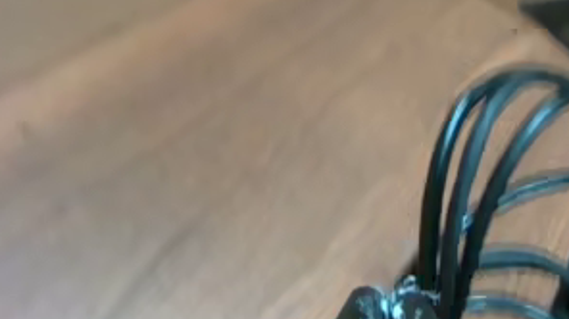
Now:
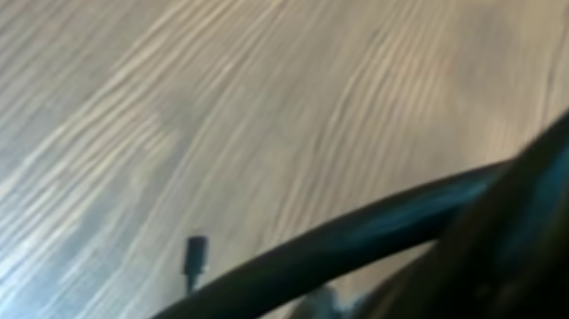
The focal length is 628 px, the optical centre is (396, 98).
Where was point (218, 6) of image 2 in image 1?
[409, 191]
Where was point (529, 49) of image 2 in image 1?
out of view
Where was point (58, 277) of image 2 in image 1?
out of view
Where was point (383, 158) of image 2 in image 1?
out of view
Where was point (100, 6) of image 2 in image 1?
[321, 197]
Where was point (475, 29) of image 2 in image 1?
out of view
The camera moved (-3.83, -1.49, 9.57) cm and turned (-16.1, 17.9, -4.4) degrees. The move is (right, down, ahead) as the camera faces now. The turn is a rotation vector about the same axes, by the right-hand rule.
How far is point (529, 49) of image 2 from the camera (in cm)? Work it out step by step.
In image 1: out of view, so can't triangulate
Depth by eye: about 76.5 cm
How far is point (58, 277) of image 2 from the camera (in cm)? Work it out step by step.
In image 1: out of view, so can't triangulate
Depth by eye: about 39.3 cm
